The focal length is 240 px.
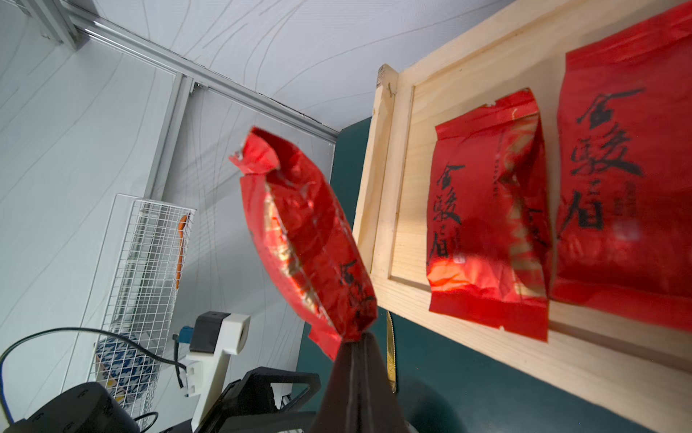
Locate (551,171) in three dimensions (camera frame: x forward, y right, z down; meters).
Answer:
(0.108, 0.094, -0.019)

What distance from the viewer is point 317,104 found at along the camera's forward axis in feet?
2.018

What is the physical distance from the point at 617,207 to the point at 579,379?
0.197 ft

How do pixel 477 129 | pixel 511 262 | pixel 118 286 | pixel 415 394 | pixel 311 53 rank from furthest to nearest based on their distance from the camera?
pixel 118 286, pixel 311 53, pixel 415 394, pixel 477 129, pixel 511 262

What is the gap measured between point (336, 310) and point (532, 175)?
106mm

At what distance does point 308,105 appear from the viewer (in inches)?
24.74

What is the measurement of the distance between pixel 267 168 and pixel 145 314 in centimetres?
59.9

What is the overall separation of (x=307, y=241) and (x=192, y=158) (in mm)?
620

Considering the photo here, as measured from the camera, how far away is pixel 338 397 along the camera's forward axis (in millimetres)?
65

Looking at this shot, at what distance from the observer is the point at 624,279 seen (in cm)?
7.4

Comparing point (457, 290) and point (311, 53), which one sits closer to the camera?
point (457, 290)

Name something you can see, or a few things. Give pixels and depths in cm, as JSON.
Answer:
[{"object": "red foil tea bag", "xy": [303, 231], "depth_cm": 7.6}]

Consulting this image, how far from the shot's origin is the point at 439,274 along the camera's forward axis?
0.126 metres

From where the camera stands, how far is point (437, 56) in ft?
0.557

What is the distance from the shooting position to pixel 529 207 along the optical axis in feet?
0.355

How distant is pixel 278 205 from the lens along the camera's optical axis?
0.072 metres

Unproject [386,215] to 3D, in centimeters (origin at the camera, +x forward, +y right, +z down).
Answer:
(18.2, 3.1, -0.1)

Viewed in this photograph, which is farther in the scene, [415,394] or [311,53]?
[311,53]
